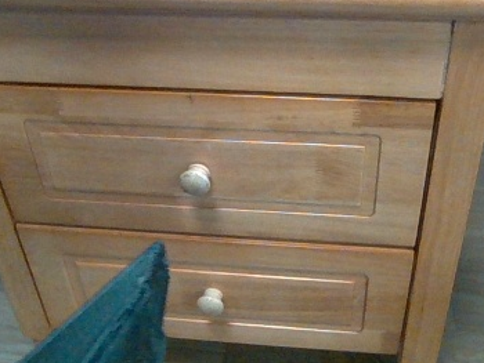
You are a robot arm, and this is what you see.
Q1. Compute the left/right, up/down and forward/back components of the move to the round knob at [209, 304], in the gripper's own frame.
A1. 8.1 centimeters left; 33.0 centimeters down; 29.1 centimeters forward

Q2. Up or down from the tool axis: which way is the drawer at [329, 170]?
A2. down

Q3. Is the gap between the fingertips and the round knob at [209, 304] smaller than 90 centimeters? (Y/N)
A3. Y

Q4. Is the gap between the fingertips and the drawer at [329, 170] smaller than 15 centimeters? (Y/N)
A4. N

